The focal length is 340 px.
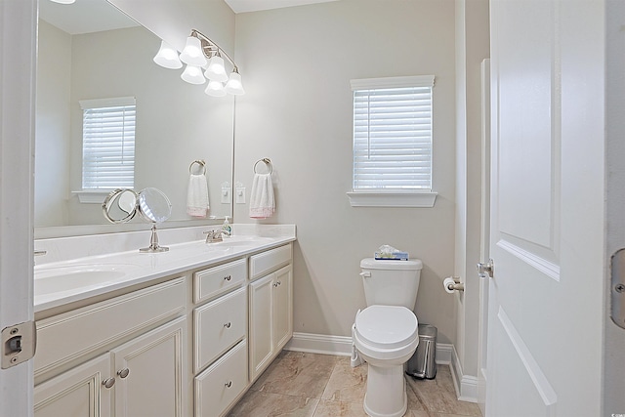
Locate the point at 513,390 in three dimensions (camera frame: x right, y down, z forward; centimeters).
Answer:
(44, 40, 75)

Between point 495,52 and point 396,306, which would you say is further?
point 396,306

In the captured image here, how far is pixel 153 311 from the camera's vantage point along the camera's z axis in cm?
118

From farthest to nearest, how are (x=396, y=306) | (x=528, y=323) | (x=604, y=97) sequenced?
(x=396, y=306) → (x=528, y=323) → (x=604, y=97)

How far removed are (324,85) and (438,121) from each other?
858 millimetres

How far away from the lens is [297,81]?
2.57m

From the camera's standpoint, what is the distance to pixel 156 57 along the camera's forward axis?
76.7 inches

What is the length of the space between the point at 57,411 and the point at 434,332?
6.55 ft

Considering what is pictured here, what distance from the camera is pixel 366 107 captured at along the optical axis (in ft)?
8.06

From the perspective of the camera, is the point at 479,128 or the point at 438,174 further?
the point at 438,174

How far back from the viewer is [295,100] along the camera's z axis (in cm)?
257

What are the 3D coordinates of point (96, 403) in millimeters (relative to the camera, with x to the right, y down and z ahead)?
(-615, 555, 970)

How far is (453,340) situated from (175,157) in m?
2.17

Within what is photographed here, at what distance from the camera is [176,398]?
1298mm

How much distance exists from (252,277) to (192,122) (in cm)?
113

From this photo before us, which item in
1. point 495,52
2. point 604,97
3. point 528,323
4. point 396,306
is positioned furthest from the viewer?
point 396,306

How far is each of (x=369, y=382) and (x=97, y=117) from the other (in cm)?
187

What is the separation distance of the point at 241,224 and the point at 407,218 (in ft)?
4.11

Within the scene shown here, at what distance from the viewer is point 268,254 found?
82.4 inches

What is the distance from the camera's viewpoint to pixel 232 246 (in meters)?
2.14

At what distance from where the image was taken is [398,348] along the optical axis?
5.32 ft

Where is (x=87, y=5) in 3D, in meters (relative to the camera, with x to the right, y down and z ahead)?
(-1.01, -0.92, 1.54)

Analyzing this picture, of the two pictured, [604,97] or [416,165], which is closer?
[604,97]
